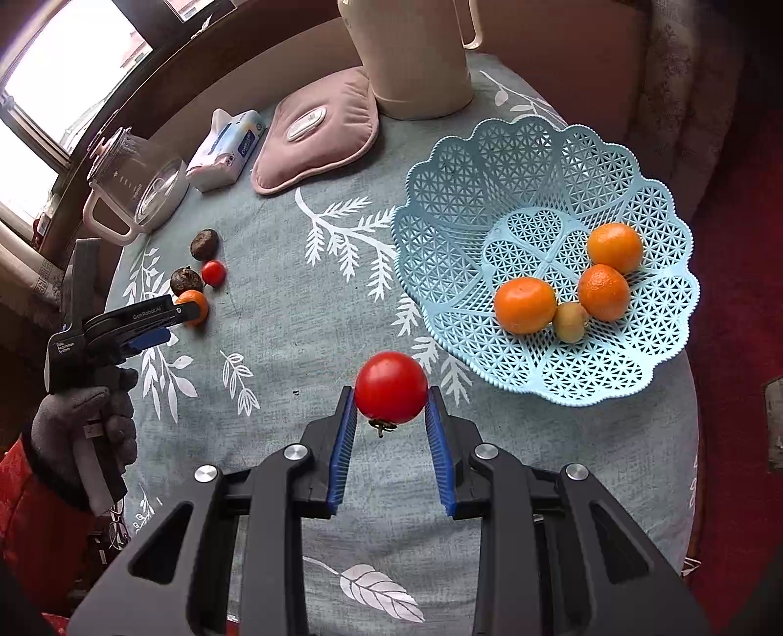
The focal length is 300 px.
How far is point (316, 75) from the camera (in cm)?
40.1
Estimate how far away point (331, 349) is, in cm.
23.4
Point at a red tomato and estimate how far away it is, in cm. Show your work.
Location: (390, 394)
Edge pixels: (385, 351), (395, 424)
Size in the image = √((395 - 385)² + (424 - 351)²) = 74 px
Actual size ≈ 2.9 cm
Distance = focal length · actual size / size in the image = 300 · 2.9 / 74 = 11.8 cm
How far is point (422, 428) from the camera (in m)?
0.196
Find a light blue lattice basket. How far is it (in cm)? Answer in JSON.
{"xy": [501, 204], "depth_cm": 22.4}
